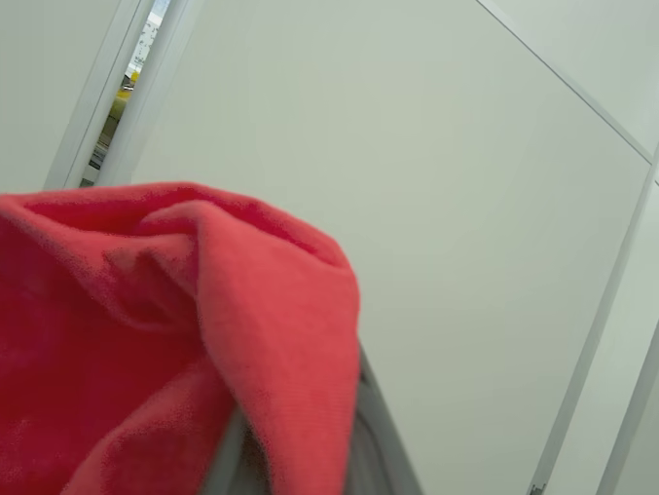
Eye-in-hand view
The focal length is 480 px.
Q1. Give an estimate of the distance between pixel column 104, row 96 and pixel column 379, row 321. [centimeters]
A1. Approx. 48.3 cm.

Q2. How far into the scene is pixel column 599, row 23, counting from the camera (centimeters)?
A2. Approx. 89.2 cm.

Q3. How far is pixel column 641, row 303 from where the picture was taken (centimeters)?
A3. Approx. 104.0 cm.

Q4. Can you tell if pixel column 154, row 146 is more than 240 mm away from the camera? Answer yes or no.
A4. Yes.

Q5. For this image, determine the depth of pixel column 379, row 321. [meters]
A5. Approx. 0.745 m.

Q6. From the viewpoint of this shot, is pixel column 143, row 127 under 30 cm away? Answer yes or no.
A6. No.

